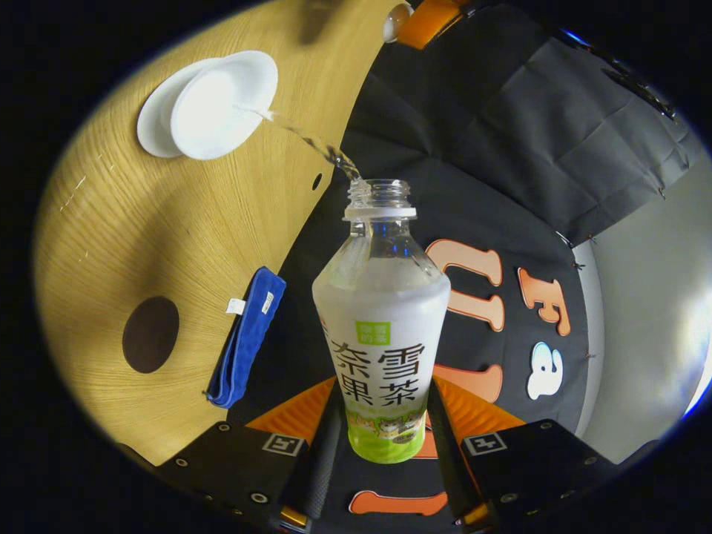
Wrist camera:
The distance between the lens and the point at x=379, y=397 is 0.093m.
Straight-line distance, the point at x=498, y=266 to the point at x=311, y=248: 0.611m.
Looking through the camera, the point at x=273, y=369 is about 0.467m away.
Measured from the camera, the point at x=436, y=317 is 0.083m away.
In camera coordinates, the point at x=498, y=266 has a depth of 0.709m.
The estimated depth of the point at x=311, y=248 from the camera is 0.580m.
